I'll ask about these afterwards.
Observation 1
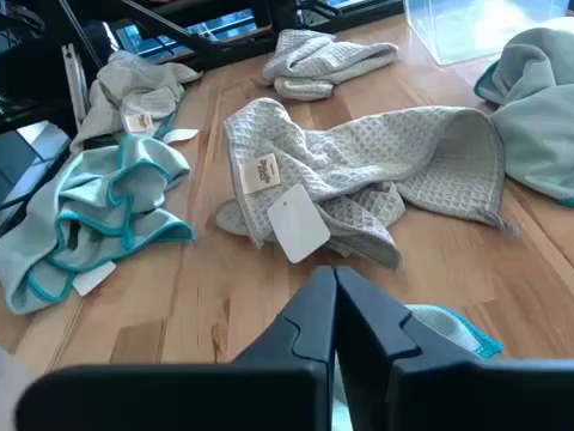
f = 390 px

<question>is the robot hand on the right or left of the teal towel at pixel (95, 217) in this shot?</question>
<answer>right</answer>
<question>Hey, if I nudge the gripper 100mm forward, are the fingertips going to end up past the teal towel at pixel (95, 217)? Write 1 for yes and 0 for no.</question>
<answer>0</answer>
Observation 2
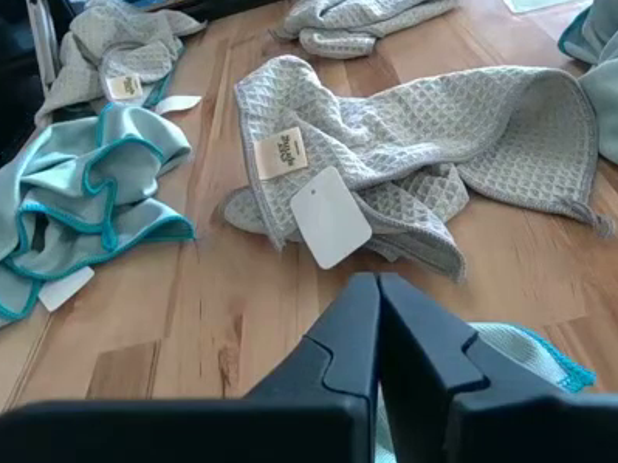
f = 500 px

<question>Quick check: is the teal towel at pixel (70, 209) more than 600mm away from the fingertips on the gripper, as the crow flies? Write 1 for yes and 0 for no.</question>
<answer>0</answer>
